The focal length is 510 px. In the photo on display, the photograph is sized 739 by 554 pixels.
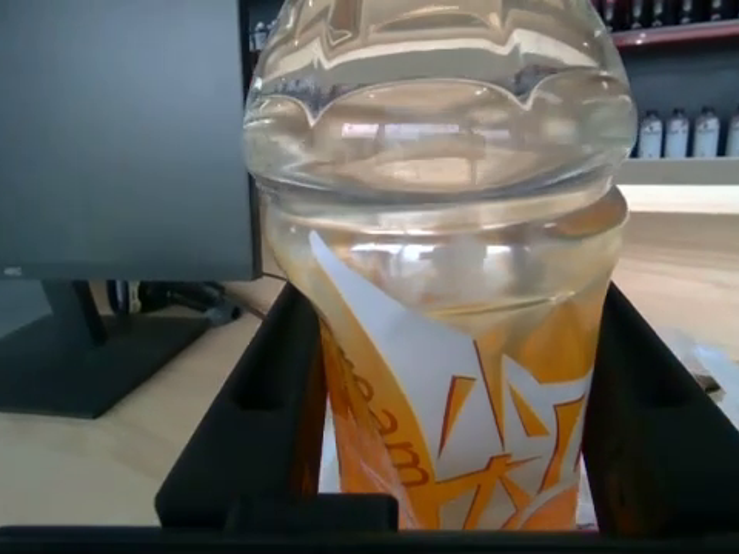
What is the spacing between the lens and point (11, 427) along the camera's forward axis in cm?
45.1

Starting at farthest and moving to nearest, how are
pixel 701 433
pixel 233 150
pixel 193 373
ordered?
pixel 193 373
pixel 233 150
pixel 701 433

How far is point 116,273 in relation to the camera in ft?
1.54

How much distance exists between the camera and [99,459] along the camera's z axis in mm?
395

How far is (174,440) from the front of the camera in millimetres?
409

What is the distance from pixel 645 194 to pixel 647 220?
0.12 meters

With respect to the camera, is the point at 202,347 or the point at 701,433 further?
the point at 202,347

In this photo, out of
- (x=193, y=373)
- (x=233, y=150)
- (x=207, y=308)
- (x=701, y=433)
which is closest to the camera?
(x=701, y=433)

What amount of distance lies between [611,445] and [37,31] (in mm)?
541

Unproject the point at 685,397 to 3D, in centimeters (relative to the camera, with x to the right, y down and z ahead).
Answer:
(5.1, 2.0, 7.8)

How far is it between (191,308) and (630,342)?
604 millimetres

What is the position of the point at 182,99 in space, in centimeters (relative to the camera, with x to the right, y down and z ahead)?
(-15.6, -14.9, 43.5)

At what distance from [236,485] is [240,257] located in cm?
37.9

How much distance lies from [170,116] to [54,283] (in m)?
0.22

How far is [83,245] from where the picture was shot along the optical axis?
47.8 cm

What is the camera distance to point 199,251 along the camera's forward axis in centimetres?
44.4

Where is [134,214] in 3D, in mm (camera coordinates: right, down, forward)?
(-205, -55, 458)

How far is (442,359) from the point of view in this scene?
0.267ft

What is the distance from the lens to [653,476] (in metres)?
0.07

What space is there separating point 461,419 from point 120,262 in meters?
0.45

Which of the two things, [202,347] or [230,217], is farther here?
[202,347]

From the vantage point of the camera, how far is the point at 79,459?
39.8cm
